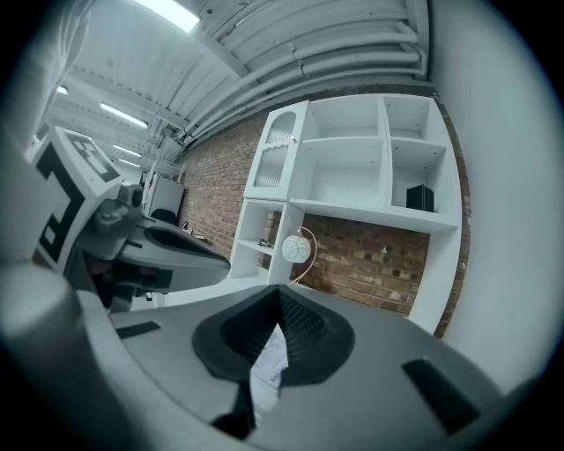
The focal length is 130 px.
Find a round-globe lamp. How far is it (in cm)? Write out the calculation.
Pixel: (297, 248)
Opposite edges: (287, 236), (305, 262)
Size in pixels = sqrt((305 - 287)**2 + (262 - 236)**2) = 32 px
Actual size ~ 13.2 cm
Depth = focal length * actual size / size in pixels = 130 * 13.2 / 32 = 53.6 cm
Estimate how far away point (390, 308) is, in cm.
51.1
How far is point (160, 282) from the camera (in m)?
0.082
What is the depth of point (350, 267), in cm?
67.2
